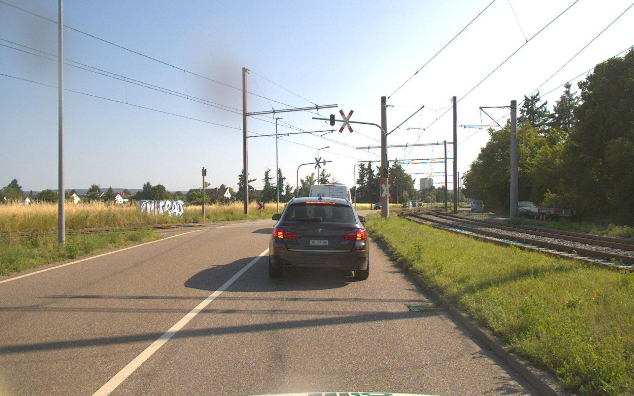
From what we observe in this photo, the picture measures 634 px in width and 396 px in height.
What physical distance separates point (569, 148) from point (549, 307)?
34688 mm

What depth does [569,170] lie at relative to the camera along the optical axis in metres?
36.5

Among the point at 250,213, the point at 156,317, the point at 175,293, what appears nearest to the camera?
the point at 156,317

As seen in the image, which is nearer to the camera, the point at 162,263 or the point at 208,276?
the point at 208,276

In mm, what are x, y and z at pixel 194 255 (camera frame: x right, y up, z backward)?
(-3182, -1442, -13254)

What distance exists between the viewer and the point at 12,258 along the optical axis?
10682mm

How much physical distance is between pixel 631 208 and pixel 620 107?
20.9ft

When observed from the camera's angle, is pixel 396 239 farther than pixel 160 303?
Yes

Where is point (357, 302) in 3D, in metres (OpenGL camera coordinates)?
(0.51, -1.50, -7.77)

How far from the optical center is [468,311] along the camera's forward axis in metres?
6.71

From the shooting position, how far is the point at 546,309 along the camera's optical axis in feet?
17.6

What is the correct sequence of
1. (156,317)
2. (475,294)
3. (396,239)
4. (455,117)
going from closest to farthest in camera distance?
(156,317)
(475,294)
(396,239)
(455,117)

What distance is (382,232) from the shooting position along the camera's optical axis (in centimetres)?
1836

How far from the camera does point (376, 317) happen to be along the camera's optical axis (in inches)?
269

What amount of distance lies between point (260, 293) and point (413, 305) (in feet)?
7.83

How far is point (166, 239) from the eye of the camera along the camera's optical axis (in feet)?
58.2

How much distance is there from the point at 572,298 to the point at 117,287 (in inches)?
270

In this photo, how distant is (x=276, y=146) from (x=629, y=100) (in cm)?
2880

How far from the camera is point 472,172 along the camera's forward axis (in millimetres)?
67891

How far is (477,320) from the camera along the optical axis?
6.24 metres

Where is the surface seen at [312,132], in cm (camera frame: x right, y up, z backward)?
(-66, 418, -3740)

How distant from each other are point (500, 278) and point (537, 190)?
46149mm

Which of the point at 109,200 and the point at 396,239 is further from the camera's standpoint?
the point at 109,200
